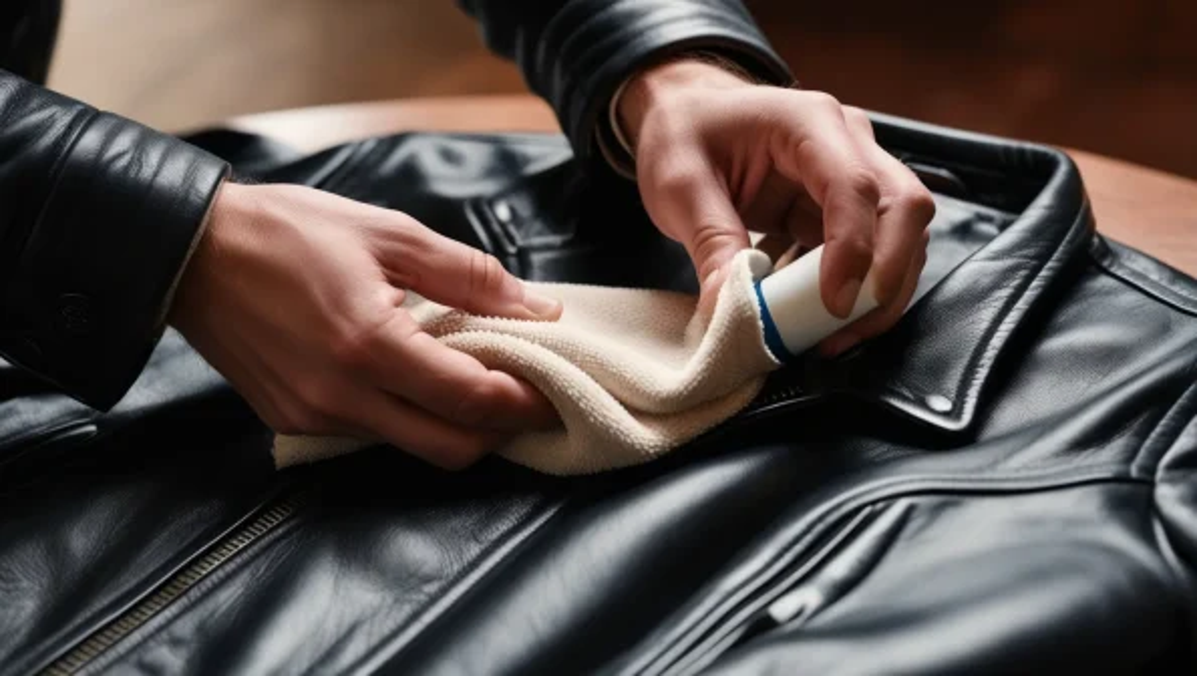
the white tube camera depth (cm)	85.2
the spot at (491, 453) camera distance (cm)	88.7
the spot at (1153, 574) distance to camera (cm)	76.4
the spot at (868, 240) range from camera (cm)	86.8
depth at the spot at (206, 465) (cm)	90.2
